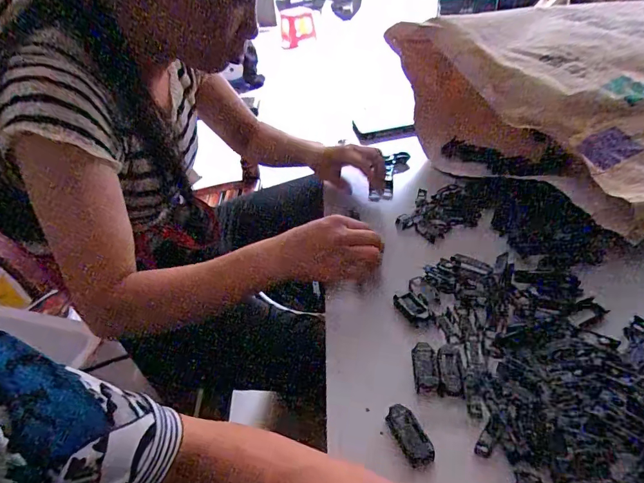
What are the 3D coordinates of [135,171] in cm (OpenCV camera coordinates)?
(-23.9, -8.9, 51.0)

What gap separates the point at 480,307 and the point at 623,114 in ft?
1.125

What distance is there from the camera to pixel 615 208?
1.537 feet

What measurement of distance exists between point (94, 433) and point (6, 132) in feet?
1.031

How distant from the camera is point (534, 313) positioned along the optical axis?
41.3 centimetres

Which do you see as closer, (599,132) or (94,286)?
(94,286)

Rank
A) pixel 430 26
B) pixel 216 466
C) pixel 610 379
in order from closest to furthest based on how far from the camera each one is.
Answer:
pixel 216 466 → pixel 610 379 → pixel 430 26

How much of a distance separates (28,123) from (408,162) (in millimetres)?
531

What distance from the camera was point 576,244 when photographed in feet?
1.531

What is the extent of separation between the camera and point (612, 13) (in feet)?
2.539

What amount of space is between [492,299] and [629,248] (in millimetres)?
173

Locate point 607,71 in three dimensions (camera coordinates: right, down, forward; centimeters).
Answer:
(41.0, -24.5, 57.2)

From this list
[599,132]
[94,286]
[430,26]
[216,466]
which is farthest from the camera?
[430,26]

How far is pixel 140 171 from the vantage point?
20.50 inches

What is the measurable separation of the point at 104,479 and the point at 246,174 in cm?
106.6

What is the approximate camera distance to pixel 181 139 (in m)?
0.603

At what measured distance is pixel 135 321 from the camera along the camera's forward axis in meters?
0.476

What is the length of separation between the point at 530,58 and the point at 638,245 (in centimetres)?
32.5

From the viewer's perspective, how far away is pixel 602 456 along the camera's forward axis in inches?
11.85

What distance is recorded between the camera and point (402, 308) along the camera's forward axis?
0.431 meters

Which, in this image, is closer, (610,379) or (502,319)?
(610,379)

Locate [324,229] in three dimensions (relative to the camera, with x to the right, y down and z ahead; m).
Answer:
(0.003, -0.014, 0.462)

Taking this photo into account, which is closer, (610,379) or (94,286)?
(610,379)
